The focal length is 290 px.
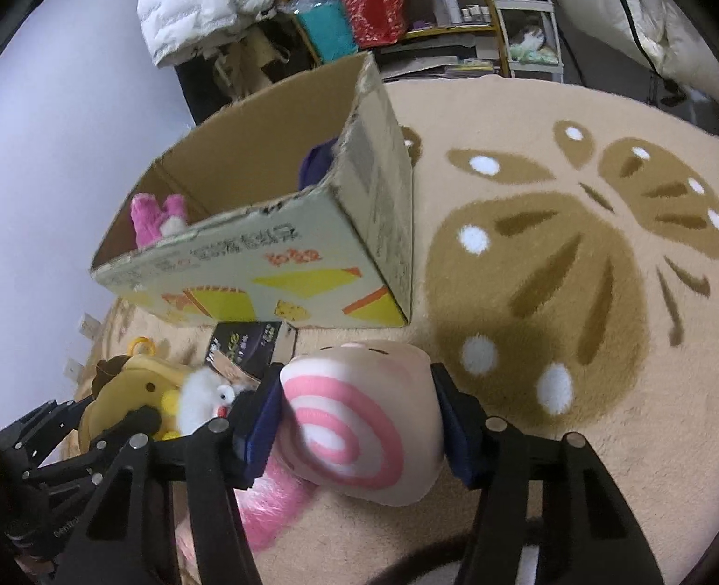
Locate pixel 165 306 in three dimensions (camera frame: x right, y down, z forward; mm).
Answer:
(-155, 11, 193)

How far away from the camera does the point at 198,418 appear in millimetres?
135

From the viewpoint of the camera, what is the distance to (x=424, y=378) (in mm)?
96

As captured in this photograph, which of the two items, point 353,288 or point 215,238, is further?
point 353,288

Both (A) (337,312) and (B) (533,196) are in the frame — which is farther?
(B) (533,196)

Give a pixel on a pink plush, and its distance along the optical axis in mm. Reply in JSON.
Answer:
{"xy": [363, 419], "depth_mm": 83}

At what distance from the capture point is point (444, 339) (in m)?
0.15

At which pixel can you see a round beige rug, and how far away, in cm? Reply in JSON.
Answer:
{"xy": [568, 264], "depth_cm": 14.4}

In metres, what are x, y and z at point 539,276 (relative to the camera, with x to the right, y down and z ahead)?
(0.108, -0.010, 0.149)

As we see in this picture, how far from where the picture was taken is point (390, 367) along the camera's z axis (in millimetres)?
92

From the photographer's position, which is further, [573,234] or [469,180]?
[469,180]

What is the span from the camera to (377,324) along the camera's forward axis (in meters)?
0.17

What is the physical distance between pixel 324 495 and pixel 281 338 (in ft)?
0.32

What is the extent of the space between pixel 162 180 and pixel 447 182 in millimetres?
284

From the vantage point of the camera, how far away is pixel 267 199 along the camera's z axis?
0.918ft

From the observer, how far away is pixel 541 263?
5.97 inches

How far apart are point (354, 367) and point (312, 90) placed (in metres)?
0.19

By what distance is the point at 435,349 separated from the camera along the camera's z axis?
154 mm

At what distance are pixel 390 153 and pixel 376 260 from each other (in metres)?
0.07
